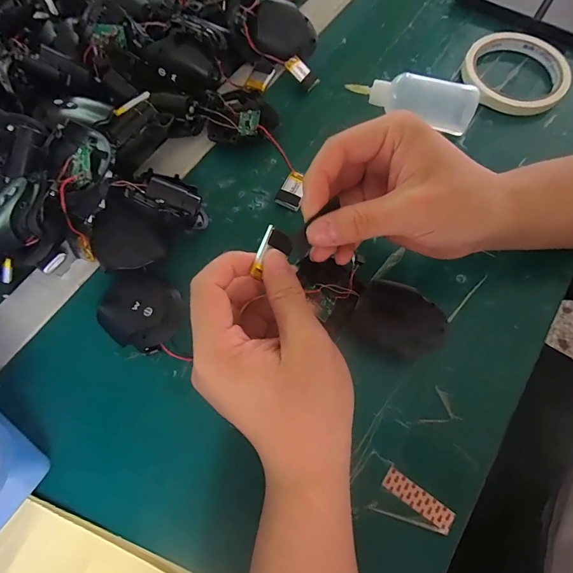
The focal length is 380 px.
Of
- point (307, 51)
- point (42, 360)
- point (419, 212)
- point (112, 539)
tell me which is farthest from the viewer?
point (307, 51)

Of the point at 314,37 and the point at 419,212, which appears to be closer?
the point at 419,212

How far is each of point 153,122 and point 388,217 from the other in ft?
0.670

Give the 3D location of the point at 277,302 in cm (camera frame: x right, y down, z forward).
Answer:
(-0.5, 0.9, 20.5)

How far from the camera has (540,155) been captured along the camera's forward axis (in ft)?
1.114

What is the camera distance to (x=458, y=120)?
0.327 meters

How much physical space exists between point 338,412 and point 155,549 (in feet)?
0.459

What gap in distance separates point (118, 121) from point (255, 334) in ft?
0.661

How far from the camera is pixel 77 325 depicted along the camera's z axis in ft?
0.908

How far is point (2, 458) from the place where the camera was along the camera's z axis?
0.554 feet

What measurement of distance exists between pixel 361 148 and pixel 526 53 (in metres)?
0.303

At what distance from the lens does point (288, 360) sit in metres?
0.187

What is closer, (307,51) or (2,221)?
(2,221)

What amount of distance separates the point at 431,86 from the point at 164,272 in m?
0.266

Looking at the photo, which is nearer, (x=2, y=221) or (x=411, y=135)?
(x=411, y=135)

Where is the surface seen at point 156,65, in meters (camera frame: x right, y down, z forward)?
(-0.113, -0.194, 0.337)

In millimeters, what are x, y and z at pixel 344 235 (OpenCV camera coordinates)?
(31, -28, 206)

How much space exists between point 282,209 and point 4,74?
0.245m

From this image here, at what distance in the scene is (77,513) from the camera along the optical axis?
228 mm

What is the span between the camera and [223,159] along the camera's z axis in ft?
1.088

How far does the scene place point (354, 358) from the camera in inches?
10.69

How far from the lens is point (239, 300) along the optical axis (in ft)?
0.749

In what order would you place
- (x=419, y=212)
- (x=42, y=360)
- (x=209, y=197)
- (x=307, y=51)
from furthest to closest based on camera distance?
(x=307, y=51) > (x=209, y=197) > (x=42, y=360) > (x=419, y=212)
